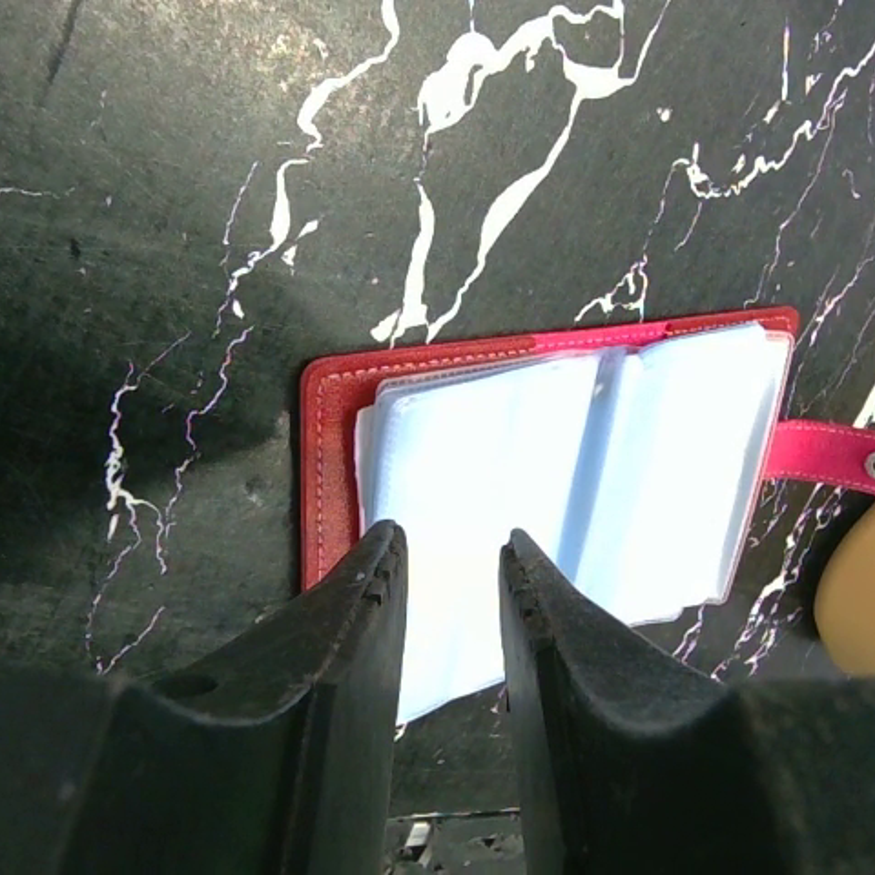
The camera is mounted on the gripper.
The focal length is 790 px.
What's the distance between the gripper's fingertips and the red wallet?
roughly 16.8 cm
